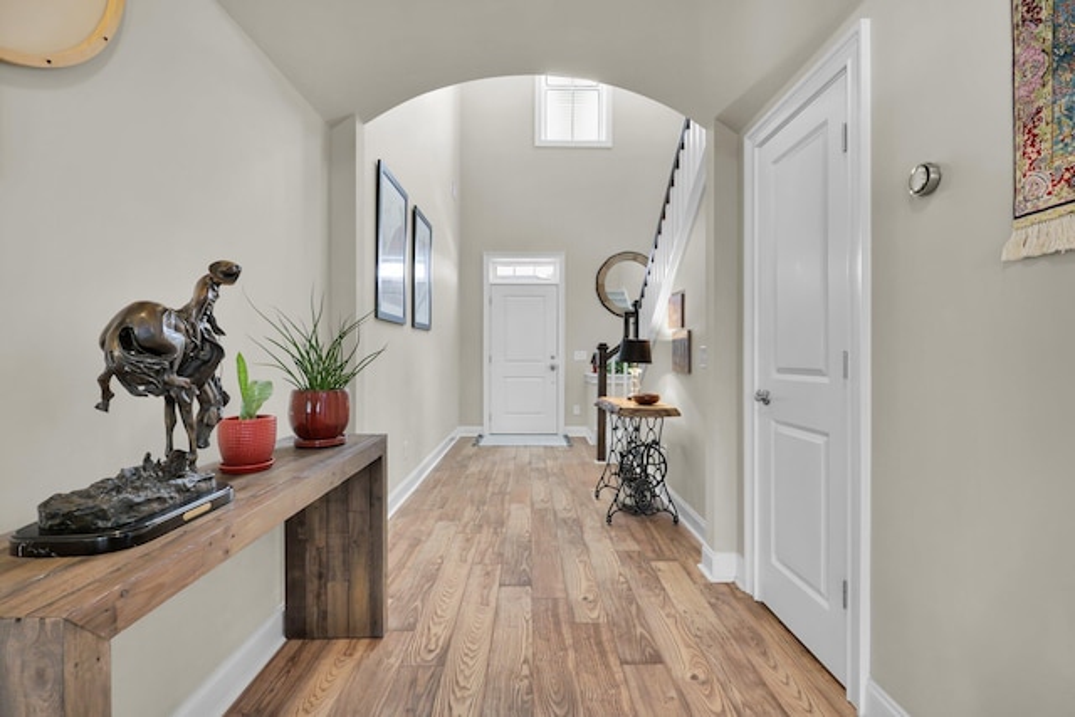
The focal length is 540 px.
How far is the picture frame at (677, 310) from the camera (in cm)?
334.6
